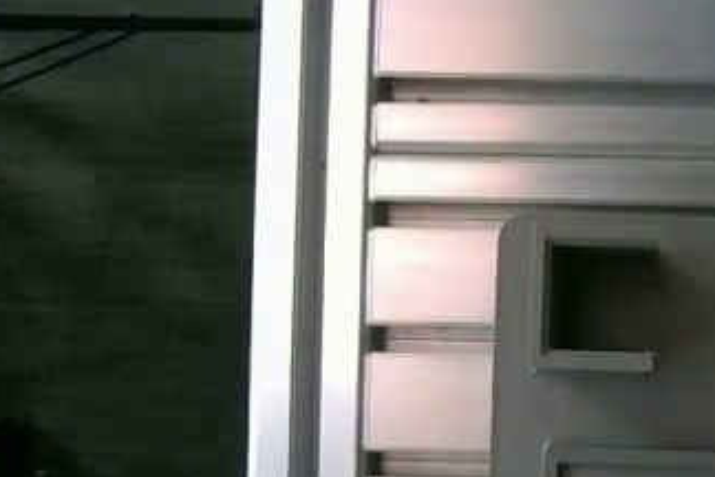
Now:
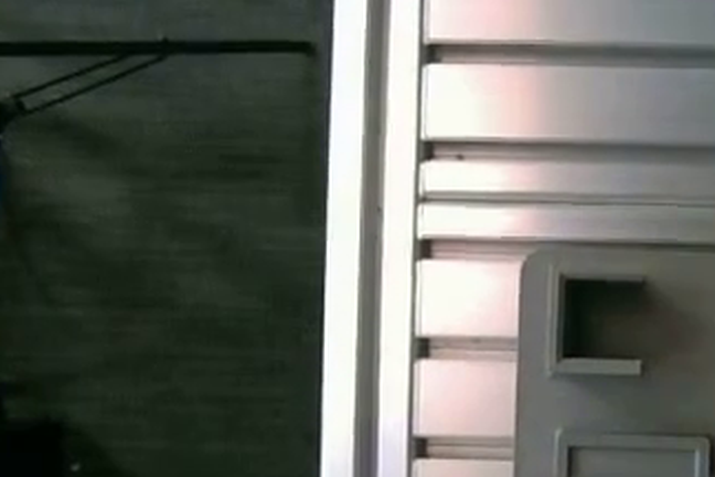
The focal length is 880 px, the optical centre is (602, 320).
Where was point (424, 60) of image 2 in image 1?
out of view
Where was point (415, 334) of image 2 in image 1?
[367, 321]
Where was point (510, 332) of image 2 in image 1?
[486, 317]
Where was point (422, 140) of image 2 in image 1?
[375, 77]
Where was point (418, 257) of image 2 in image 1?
[370, 224]
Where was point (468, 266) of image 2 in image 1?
[434, 235]
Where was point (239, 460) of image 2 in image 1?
[215, 465]
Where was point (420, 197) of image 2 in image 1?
[372, 149]
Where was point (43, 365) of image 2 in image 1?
[6, 364]
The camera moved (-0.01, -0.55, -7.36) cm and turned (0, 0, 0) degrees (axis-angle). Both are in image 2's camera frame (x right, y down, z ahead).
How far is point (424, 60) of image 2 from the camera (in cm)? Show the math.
Match in image 1: out of view, so can't triangulate
Depth ≈ 35.7 cm
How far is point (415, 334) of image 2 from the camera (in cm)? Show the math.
Match in image 1: (367, 321)
Lens distortion: small
Corrected for the turn = (367, 321) rotated by (0, 0, 0) degrees = (367, 321)
Parallax in x = 367 - 415 = -48 px
Pixels from centre = 367 - 602 = -235 px
Depth = (focal length * move right - pixels from centre * move ahead) / parallax = (880 * (-0.01) - (-235) * (-7.36)) / (-48) = (-8.8 - 1729.6) / (-48) = -1738.4 / (-48) = 36.2 cm
